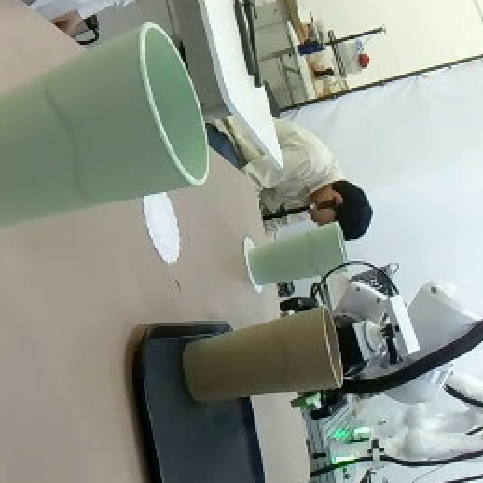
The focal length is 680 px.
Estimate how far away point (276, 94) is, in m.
3.955
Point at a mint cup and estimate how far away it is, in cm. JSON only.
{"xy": [103, 129], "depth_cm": 30.7}
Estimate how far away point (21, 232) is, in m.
0.477
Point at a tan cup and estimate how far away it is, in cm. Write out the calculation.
Pixel: (286, 353)
Edges: (185, 376), (338, 345)
Size in the image = √((338 - 185)² + (376 - 345)²) = 156 px
Physical size ≈ 16.3 cm
Depth = focal length × physical size / size in the image = 680 × 16.3 / 156 = 71.1 cm
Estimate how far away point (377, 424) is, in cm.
276.1
